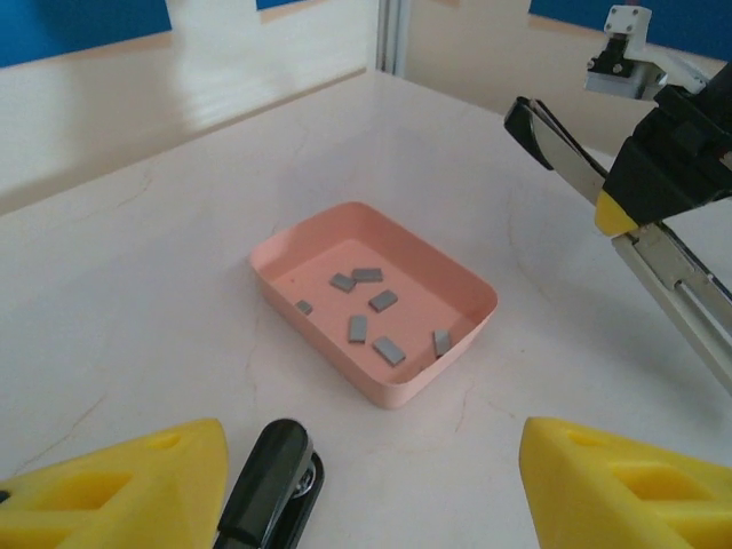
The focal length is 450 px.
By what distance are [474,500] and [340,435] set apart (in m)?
0.095

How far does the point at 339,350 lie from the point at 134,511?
253 mm

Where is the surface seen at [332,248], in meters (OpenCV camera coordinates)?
(-0.034, -0.025, 0.442)

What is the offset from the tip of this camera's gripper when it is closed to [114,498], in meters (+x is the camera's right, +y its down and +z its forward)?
(-0.037, -0.003, -0.031)

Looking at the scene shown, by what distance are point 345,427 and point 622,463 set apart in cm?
26.1

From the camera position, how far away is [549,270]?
1.434 ft

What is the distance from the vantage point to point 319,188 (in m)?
0.522

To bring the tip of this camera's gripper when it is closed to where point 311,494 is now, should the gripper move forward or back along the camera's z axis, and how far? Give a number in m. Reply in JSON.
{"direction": "forward", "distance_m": 0.181}

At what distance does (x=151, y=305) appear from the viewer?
0.385 metres

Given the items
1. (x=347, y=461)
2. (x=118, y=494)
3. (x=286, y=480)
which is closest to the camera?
(x=118, y=494)

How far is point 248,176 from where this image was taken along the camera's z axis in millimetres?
533

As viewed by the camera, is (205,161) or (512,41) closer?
(205,161)

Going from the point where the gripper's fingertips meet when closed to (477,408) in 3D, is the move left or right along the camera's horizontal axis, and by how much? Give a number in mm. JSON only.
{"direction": "right", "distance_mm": 79}

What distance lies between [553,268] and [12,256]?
0.519m

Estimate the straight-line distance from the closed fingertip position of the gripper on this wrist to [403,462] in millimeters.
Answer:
223

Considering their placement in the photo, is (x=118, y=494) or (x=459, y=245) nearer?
(x=118, y=494)

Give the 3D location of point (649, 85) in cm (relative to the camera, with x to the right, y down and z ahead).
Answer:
(18.3, -12.2, 28.8)

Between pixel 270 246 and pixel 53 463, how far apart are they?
214 mm

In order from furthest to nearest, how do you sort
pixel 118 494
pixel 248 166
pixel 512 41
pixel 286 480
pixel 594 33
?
pixel 512 41 > pixel 594 33 > pixel 248 166 > pixel 286 480 > pixel 118 494

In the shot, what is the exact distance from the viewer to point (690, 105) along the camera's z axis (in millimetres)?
250

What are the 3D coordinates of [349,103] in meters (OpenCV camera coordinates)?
(-0.027, -0.262, 0.692)

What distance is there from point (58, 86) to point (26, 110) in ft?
0.130

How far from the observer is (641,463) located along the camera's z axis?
0.070m

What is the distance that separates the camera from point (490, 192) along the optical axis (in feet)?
1.740

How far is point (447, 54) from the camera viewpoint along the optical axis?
756mm

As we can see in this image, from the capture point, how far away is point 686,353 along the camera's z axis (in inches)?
14.60

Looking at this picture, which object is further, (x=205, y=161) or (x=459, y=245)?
(x=205, y=161)
